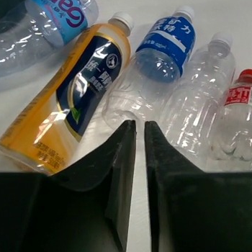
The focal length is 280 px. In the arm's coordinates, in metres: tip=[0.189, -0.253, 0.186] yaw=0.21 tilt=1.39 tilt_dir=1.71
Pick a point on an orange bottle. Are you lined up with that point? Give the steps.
Orange bottle: pixel (73, 94)
Where the gripper would land if lowered vertically: (87, 185)
Error right in the image ≈ -0.031 m
Error up in the image ≈ 0.072 m
Image right, in the arm's axes = (cos(yaw), sin(yaw)) = (cos(0.21), sin(0.21)) = (0.978, 0.208)
Image up, in the arm's axes = (-sin(yaw), cos(yaw)) = (-0.208, 0.978)
Move = error right × image right + error up × image up = -0.031 × (0.978, 0.208) + 0.072 × (-0.208, 0.978) = (-0.045, 0.064) m
Goal = tip + move = (0.189, -0.253) + (-0.045, 0.064) = (0.144, -0.189) m
Distance to move = √((-0.045)² + 0.064²) = 0.078 m
Lined up (within 0.02 m)? 0.078 ≥ 0.02, so no
